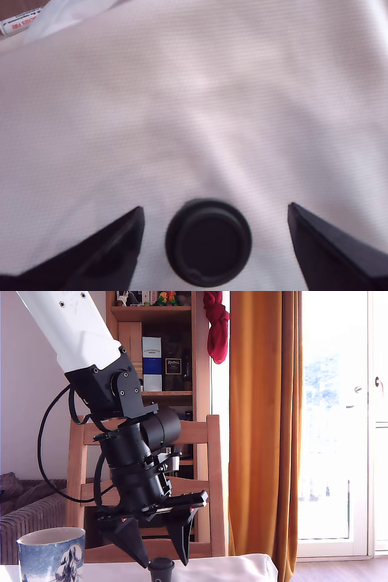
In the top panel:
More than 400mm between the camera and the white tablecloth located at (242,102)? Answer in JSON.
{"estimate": false}
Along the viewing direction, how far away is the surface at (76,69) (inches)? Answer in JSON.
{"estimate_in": 5.7}
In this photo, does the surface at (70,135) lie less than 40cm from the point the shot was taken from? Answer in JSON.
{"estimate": true}
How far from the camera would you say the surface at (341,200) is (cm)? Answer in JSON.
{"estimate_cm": 17.2}
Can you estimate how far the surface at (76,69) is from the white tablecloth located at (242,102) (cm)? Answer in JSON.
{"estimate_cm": 8.2}
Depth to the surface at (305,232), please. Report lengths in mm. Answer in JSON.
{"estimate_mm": 109}
